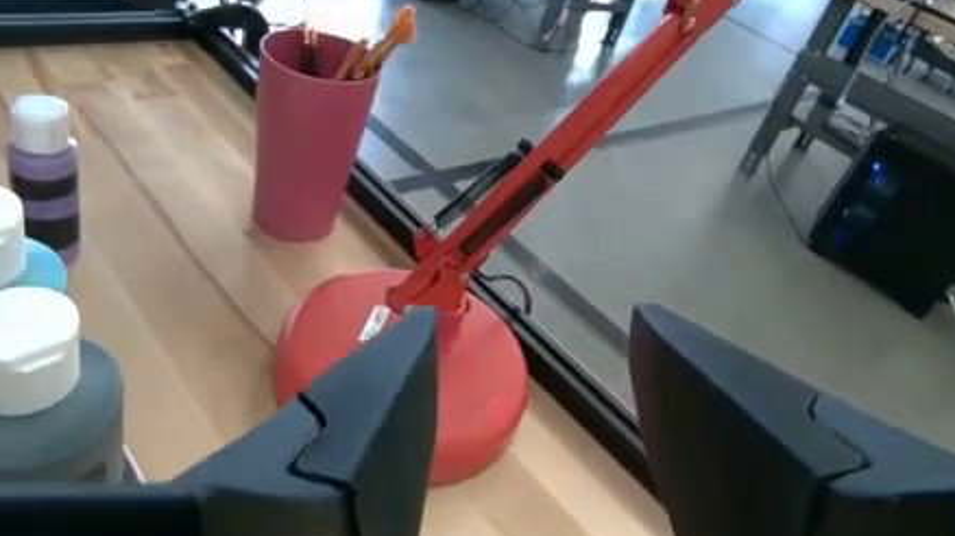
If this photo were flipped horizontally, left to right, would the white cap @ <18, 327> be on the right or left side of the red cup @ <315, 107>? -> right
A gripper sweeps horizontally across the image from the right edge to the left edge. Which does it pass first, the red cup or the white cap @ <18, 327>? -> the red cup
Would a stick that only spans the distance from the camera to the white cap @ <18, 327> be long enough to touch the red cup from the camera? -> no
